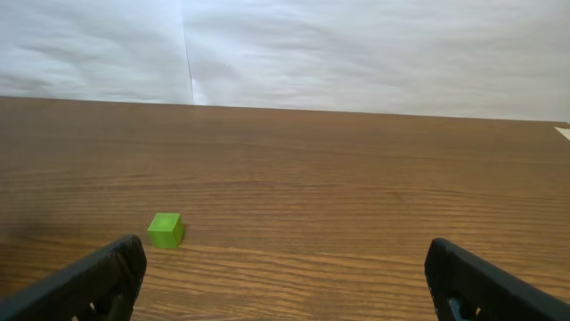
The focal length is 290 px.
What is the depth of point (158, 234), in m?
0.300
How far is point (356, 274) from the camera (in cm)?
29.0
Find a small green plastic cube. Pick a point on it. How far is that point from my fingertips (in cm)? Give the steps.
Where the fingertips would meet: at (284, 253), depth ≈ 9.9 cm
Small green plastic cube: at (166, 227), depth ≈ 30.0 cm
Forward = object depth - fingertip depth = 30.0 - 9.9 = 20.1 cm
Right of the fingertips ≈ -12.1 cm
Down from the fingertips ≈ 3.6 cm
Straight-line distance = √(forward² + right² + down²) = √(20.1² + (-12.1)² + 3.6²) = 23.7 cm
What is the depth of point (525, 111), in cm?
61.5
